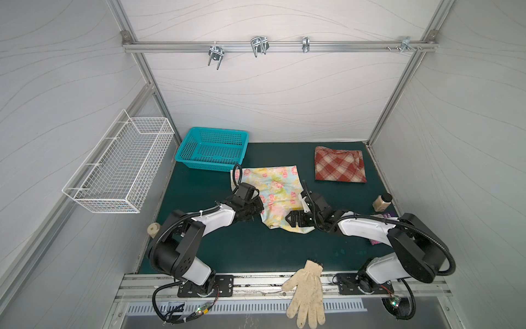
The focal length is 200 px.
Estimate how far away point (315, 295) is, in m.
0.72
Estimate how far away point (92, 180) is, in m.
0.61
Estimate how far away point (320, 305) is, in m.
0.71
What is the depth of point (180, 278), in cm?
45.1
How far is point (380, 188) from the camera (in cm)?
105.8
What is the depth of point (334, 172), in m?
1.06
